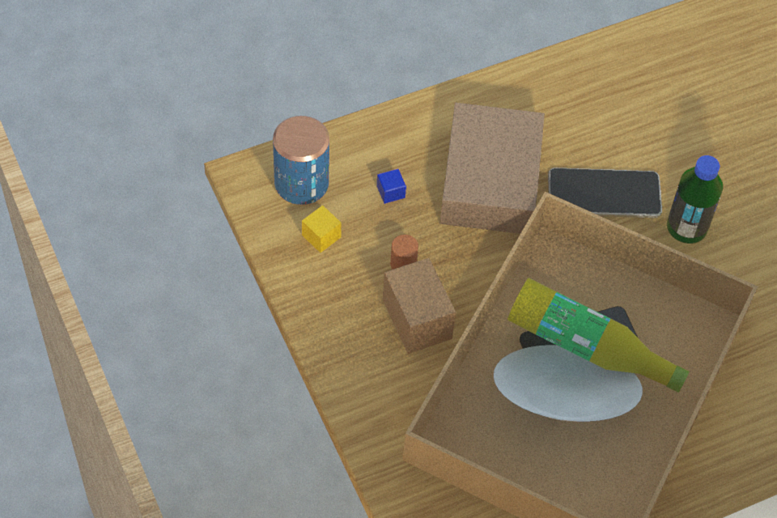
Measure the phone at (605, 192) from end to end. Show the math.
Real size ≈ 15.2 cm
Edge pixels: (549, 191), (660, 194)
Size in pixels = sqrt((660 - 549)^2 + (194 - 191)^2) = 111 px
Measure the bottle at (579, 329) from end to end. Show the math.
Real size ≈ 23.2 cm
Edge pixels: (516, 298), (684, 382)
Size in pixels = sqrt((684 - 516)^2 + (382 - 298)^2) = 188 px
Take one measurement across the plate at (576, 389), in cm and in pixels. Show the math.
Real size ≈ 17.8 cm
Edge pixels: (499, 362), (630, 409)
Size in pixels = sqrt((630 - 499)^2 + (409 - 362)^2) = 139 px
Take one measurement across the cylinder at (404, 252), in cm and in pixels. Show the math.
Real size ≈ 4.0 cm
Edge pixels: (404, 235), (404, 265)
Size in pixels = 265 - 235 = 30 px
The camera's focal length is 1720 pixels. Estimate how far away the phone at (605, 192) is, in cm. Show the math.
Distance from the camera = focal length * real size / size in pixels = 1720 * 15.2 / 111 = 235.5 cm
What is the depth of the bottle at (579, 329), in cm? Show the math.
Distance from the camera = focal length * real size / size in pixels = 1720 * 23.2 / 188 = 212.3 cm
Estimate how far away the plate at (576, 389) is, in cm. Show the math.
Distance from the camera = focal length * real size / size in pixels = 1720 * 17.8 / 139 = 220.3 cm
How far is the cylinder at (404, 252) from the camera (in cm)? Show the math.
Distance from the camera = focal length * real size / size in pixels = 1720 * 4.0 / 30 = 229.3 cm
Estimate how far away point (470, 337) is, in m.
2.170
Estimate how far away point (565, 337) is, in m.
2.138
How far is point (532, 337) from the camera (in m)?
2.211
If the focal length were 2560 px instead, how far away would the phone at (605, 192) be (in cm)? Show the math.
Distance from the camera = focal length * real size / size in pixels = 2560 * 15.2 / 111 = 350.6 cm
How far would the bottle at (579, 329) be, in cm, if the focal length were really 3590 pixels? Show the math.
Distance from the camera = focal length * real size / size in pixels = 3590 * 23.2 / 188 = 443.0 cm
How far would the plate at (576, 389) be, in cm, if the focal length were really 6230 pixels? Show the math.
Distance from the camera = focal length * real size / size in pixels = 6230 * 17.8 / 139 = 797.8 cm
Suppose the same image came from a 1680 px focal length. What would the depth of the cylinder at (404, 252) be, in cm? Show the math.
Distance from the camera = focal length * real size / size in pixels = 1680 * 4.0 / 30 = 224.0 cm
